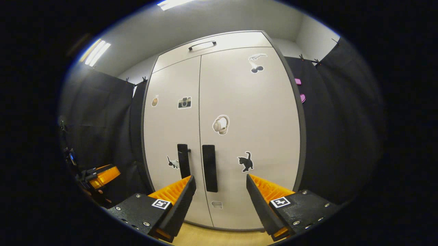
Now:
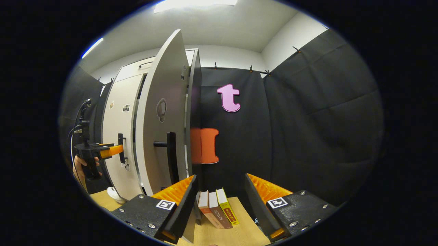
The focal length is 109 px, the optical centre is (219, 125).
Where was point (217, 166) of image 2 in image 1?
hidden
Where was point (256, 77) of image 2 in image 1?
[309, 66]
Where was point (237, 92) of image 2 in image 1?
[299, 82]
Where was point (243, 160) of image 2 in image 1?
[311, 158]
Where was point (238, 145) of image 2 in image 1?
[307, 142]
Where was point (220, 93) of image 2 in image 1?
hidden
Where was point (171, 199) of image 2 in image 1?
on the gripper
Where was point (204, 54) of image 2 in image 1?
hidden
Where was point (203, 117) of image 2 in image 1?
hidden
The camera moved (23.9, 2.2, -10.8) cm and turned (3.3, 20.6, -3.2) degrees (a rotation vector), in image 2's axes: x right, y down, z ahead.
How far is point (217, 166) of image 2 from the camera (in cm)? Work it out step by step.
In image 1: hidden, so can't triangulate
Depth: about 86.6 cm
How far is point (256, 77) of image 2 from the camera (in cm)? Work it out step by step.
In image 1: (309, 66)
Lens distortion: too large to triangulate
Depth: about 104.2 cm
